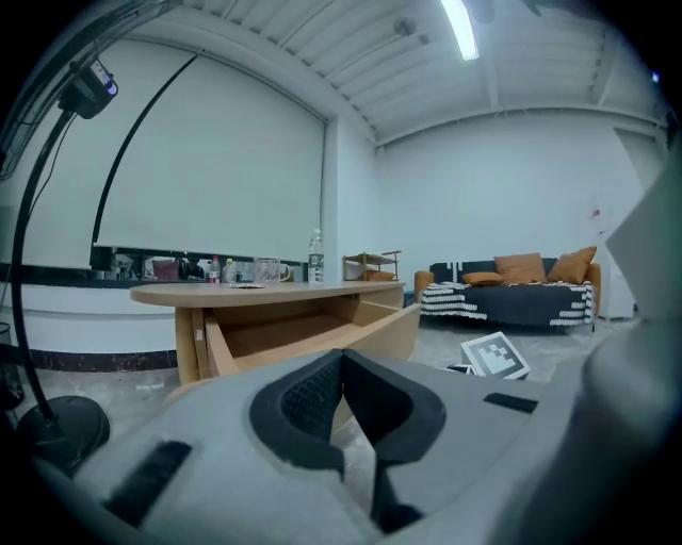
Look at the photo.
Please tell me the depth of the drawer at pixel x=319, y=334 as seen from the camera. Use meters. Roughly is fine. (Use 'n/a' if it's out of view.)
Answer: Roughly 0.3 meters.
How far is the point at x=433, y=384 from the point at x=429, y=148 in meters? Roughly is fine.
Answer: Best guess: 3.0 meters.
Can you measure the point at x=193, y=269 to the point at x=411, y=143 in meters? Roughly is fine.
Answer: approx 3.2 meters
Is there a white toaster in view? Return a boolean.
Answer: False
